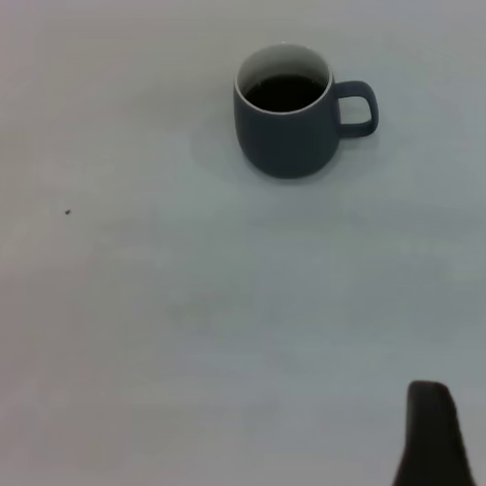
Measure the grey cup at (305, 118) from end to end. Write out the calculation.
Actual size ≈ 11.3 cm
Edges: (258, 51), (332, 156)
Size in the image = √((332 − 258)² + (156 − 51)²) = 128 px
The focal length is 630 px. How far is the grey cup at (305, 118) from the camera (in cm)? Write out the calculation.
Distance from the camera = focal length × actual size / size in the image = 630 × 11.3 / 128 = 55.6 cm
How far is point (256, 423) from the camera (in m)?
0.471
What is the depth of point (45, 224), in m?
0.558
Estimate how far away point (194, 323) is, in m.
0.511
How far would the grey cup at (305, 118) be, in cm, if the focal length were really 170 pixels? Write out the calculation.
Distance from the camera = focal length × actual size / size in the image = 170 × 11.3 / 128 = 15.0 cm
